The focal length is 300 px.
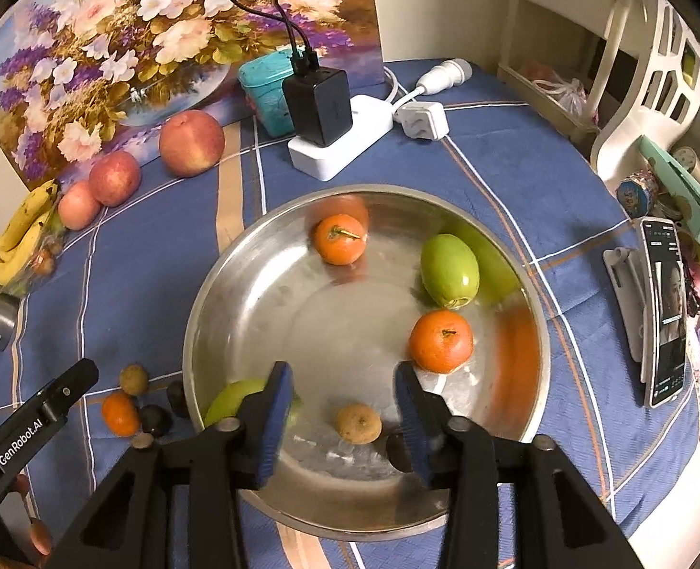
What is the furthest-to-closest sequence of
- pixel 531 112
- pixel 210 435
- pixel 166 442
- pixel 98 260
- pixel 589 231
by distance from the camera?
1. pixel 531 112
2. pixel 98 260
3. pixel 589 231
4. pixel 166 442
5. pixel 210 435

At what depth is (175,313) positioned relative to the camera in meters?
0.214

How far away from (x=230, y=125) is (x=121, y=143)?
0.548 feet

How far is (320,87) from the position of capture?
188 mm

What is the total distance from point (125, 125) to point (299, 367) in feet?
1.288

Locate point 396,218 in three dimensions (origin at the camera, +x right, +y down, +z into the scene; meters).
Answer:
(0.035, -0.050, 0.219)

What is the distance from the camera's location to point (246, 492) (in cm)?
12.8

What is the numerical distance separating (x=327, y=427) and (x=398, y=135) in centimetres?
28.5

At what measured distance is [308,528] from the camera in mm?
118

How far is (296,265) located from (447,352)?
129 millimetres

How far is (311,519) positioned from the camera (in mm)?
124

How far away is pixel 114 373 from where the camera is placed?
7.71 inches

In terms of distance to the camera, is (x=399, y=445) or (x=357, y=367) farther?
(x=357, y=367)

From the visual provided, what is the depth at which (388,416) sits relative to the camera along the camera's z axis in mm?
175

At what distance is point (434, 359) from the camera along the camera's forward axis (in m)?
0.160

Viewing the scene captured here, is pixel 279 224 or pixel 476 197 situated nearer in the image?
pixel 279 224

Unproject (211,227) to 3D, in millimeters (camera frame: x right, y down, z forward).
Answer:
(-127, -53, 246)

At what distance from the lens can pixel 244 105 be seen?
31.9 centimetres

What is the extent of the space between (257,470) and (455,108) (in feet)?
1.308

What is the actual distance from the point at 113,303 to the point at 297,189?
22.1cm

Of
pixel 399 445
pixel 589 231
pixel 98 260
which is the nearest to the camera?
pixel 399 445

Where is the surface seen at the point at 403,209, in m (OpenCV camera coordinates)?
(0.040, -0.056, 0.214)

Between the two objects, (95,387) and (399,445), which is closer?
(399,445)
